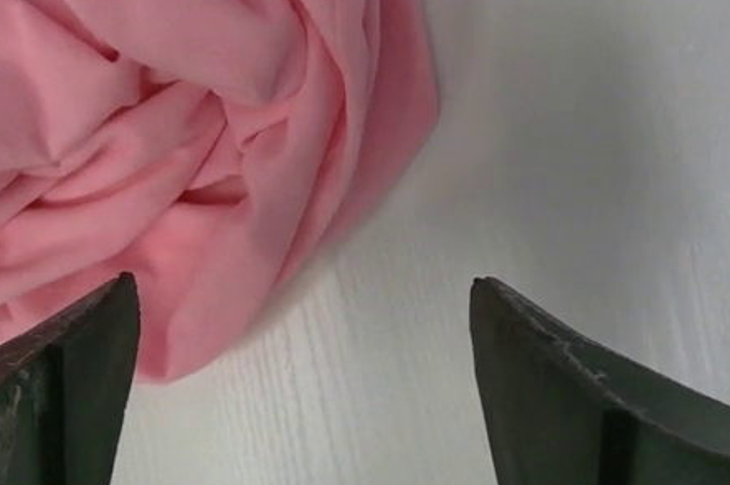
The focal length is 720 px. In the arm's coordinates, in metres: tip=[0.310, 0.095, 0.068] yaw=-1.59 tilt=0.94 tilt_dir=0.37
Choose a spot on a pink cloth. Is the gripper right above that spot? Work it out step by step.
Pink cloth: at (86, 73)
Going straight down, the gripper lands at: (395, 265)
Gap right in the image: about -0.061 m
Gap up in the image: about 0.049 m
Image right, in the arm's axes = (cos(yaw), sin(yaw)) = (cos(-1.59), sin(-1.59)) = (-0.019, -1.000)
Image up, in the arm's axes = (-sin(yaw), cos(yaw)) = (1.000, -0.019)
Move = gap right * image right + gap up * image up = -0.061 * (-0.019, -1.000) + 0.049 * (1.000, -0.019) = (0.050, 0.060) m
Goal = tip + move = (0.310, 0.095) + (0.050, 0.060) = (0.360, 0.155) m
Distance to move = sqrt(0.050^2 + 0.060^2) = 0.078 m
Lined up (within 0.02 m)? 0.078 >= 0.02, so no
